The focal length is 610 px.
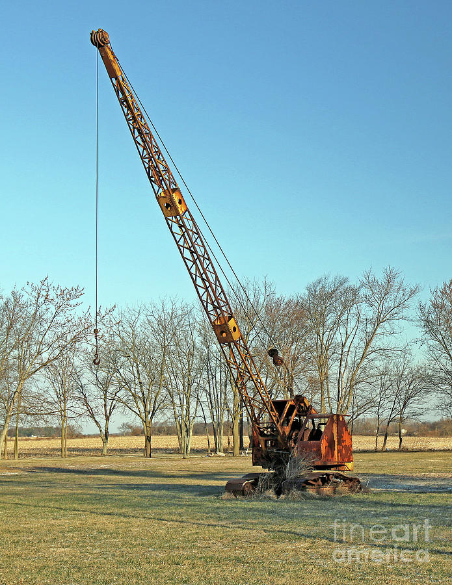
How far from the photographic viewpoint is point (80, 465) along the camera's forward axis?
41.0 metres

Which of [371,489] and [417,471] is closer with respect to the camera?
[371,489]

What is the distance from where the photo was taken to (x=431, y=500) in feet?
55.5

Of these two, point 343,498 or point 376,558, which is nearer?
point 376,558

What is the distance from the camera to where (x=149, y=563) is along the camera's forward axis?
928cm

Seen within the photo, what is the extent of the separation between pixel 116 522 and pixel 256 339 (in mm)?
37144

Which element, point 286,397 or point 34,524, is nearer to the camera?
point 34,524

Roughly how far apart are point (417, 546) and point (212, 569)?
354cm

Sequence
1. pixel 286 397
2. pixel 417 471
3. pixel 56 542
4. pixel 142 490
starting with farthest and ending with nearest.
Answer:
1. pixel 286 397
2. pixel 417 471
3. pixel 142 490
4. pixel 56 542

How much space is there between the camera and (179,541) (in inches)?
435

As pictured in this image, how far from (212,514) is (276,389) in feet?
109

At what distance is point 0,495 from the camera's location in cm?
2106

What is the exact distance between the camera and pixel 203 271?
22500mm

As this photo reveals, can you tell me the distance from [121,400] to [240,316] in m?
12.2

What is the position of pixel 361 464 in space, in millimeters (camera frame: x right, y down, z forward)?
(8047, 10233, 36188)

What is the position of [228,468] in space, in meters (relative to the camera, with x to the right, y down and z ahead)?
(0.15, 10.28, 35.53)

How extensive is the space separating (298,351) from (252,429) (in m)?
26.4

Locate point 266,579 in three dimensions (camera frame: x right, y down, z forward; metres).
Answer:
(0.55, 3.86, 8.18)

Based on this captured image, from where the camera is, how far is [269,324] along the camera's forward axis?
161 ft

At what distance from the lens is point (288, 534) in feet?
37.8

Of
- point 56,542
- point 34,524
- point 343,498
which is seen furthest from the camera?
point 343,498

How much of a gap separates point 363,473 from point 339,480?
9262 mm

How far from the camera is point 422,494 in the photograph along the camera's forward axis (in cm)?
1881
